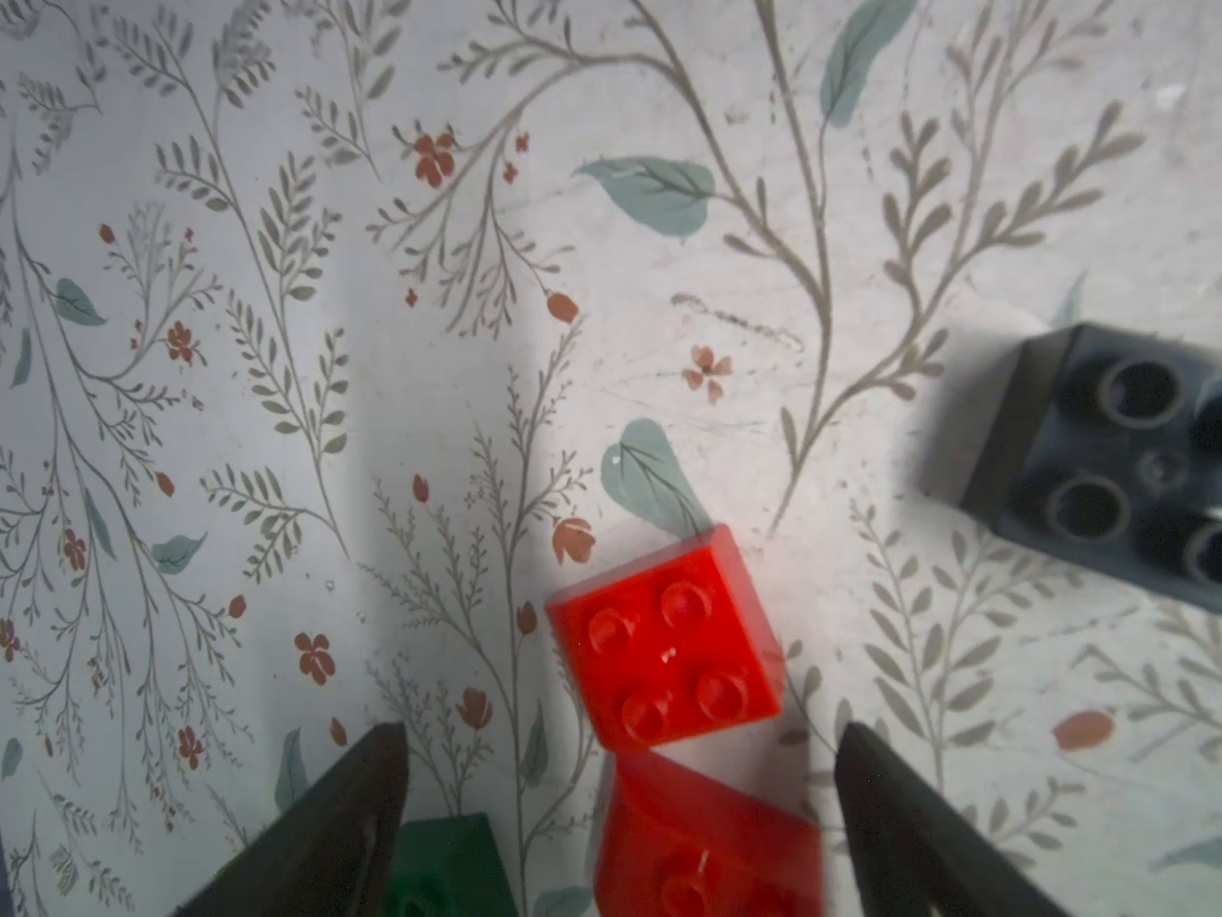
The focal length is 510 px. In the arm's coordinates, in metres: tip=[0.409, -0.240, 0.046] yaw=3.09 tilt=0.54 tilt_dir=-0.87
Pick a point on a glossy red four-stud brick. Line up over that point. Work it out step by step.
Glossy red four-stud brick: at (663, 648)
Where the gripper would land: (630, 722)
Gap right in the image ≈ 0.006 m
Gap up in the image ≈ 0.015 m
Image right, in the arm's axes = (cos(yaw), sin(yaw)) = (cos(3.09), sin(3.09)) = (-0.999, 0.052)
Image up, in the arm's axes = (-sin(yaw), cos(yaw)) = (-0.052, -0.999)
Move = gap right · image right + gap up · image up = 0.006 · (-0.999, 0.052) + 0.015 · (-0.052, -0.999) = (-0.007, -0.015) m
New position = tip + move = (0.409, -0.240) + (-0.007, -0.015) = (0.402, -0.255) m
Distance to move = √((-0.007)² + (-0.015)²) = 0.017 m
Lined up before moving (within 0.02 m)? 0.017 < 0.02, so yes
